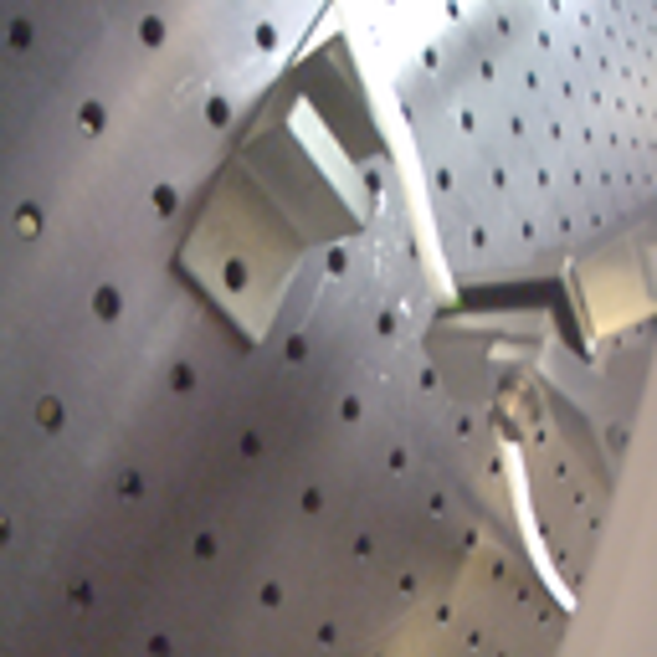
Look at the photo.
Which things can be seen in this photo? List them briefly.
Perforated metal surface, angled metal brackets, white cable
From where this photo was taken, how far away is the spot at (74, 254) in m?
0.116
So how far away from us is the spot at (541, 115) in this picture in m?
0.228
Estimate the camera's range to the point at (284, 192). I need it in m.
0.138
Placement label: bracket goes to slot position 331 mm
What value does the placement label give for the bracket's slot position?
The label gives 331 mm.
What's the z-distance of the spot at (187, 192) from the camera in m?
0.133
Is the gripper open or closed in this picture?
It can't be told clearly, because no gripper jaws can be made out for certain.
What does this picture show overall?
A blurry, tilted view of a metal surface covered in rows of holes, with angled metal pieces and a white cable on or above it.
